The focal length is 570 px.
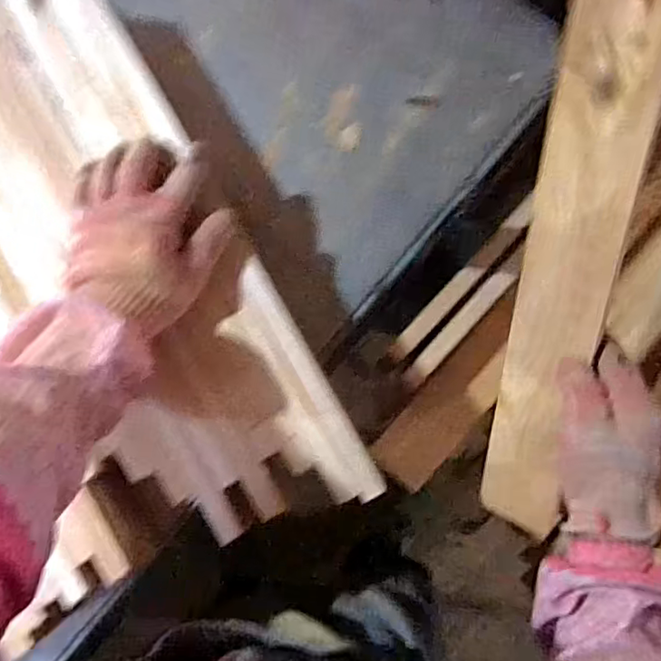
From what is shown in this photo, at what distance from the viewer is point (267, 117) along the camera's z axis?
1.821 ft

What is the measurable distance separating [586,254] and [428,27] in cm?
29.6

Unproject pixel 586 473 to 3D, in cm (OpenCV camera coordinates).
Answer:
(18.4, 10.3, 40.0)

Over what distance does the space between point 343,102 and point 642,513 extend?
44.0 centimetres

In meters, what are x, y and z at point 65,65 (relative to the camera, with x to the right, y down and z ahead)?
(-0.221, -0.223, 0.496)

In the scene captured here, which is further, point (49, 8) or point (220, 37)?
point (220, 37)

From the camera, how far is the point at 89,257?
42.8 centimetres

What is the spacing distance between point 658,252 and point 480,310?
250 mm

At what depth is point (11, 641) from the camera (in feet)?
1.45

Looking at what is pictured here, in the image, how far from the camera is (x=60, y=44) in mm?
499

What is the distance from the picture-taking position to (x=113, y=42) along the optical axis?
1.624 feet

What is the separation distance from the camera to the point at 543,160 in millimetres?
414

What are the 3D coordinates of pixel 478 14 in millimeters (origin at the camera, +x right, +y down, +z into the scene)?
(145, -307, 555)

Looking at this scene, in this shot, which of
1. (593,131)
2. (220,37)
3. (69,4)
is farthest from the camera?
(220,37)

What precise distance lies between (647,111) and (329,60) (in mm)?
314

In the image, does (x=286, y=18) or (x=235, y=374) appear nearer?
(x=235, y=374)

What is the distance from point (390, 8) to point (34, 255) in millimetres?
402

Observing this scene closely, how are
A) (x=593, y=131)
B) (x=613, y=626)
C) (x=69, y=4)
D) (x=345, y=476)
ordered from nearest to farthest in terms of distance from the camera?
(x=613, y=626)
(x=593, y=131)
(x=345, y=476)
(x=69, y=4)

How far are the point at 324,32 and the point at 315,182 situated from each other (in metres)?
0.15

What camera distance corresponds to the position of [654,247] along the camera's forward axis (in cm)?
66.3

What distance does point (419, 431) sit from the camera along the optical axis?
2.026 ft

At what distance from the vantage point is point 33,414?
1.080ft

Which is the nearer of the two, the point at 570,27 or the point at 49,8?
the point at 570,27
